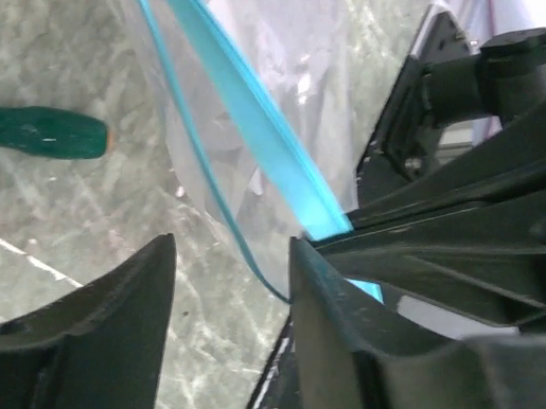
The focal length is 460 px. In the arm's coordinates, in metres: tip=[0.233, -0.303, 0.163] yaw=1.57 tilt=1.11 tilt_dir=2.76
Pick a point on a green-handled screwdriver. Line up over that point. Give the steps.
Green-handled screwdriver: pixel (43, 131)
Spot straight below the gripper: (89, 241)
Error right in the image ~ -0.033 m
Error up in the image ~ 0.056 m
Image right, in the arm's axes = (cos(yaw), sin(yaw)) = (cos(1.57), sin(1.57)) = (0.001, 1.000)
Image up, in the arm's axes = (-sin(yaw), cos(yaw)) = (-1.000, 0.001)
Move = error right * image right + error up * image up = -0.033 * (0.001, 1.000) + 0.056 * (-1.000, 0.001) = (-0.056, -0.033) m
Target = tip + move = (0.233, -0.303) + (-0.056, -0.033) = (0.177, -0.336) m
Length of the move = sqrt((-0.056)**2 + (-0.033)**2) = 0.065 m
Lined up before moving (within 0.02 m)? 0.065 >= 0.02, so no
